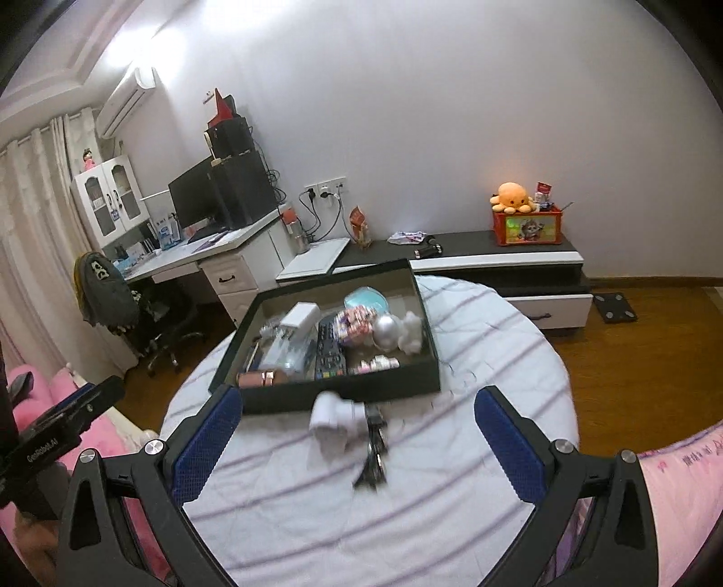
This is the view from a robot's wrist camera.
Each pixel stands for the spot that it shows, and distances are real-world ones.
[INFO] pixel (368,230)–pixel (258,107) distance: 98.3 cm.
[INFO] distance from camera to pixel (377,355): 36.4 cm.
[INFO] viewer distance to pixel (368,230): 151.3 cm.
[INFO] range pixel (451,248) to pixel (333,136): 82.6 cm.
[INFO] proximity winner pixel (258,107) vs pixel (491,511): Pixel (491,511).
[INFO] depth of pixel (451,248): 123.4 cm.
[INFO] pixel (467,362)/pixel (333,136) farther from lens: Pixel (333,136).
